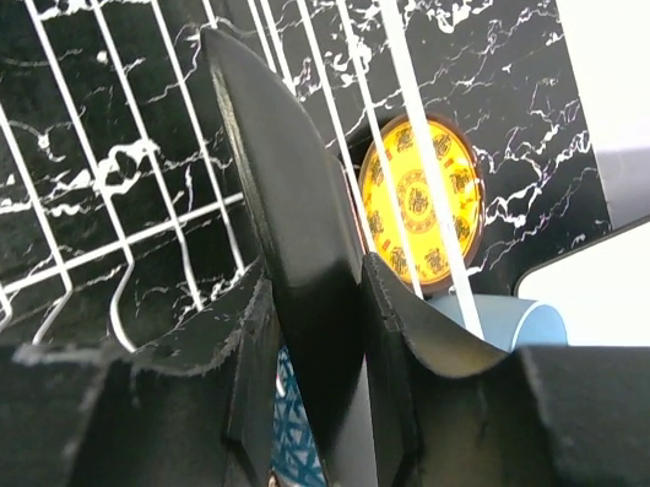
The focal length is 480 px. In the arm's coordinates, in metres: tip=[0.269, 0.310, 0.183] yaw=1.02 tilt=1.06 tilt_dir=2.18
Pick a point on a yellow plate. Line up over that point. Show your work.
Yellow plate: pixel (454, 155)
Spot straight below the gripper: (321, 260)
Error right in the picture ≈ 0.256 m
Error up in the picture ≈ 0.074 m
Picture right, in the arm's axes = (cos(yaw), sin(yaw)) = (cos(1.02), sin(1.02)) = (0.523, 0.852)
Picture up, in the arm's axes = (-sin(yaw), cos(yaw)) = (-0.852, 0.523)
Move = error right × picture right + error up × picture up = 0.256 × (0.523, 0.852) + 0.074 × (-0.852, 0.523) = (0.071, 0.257) m
Target = tip + move = (0.269, 0.310) + (0.071, 0.257) = (0.340, 0.567) m
Distance to move = √(0.071² + 0.257²) = 0.267 m
Lined up to begin with (within 0.02 m)? 0.267 ≥ 0.02, so no
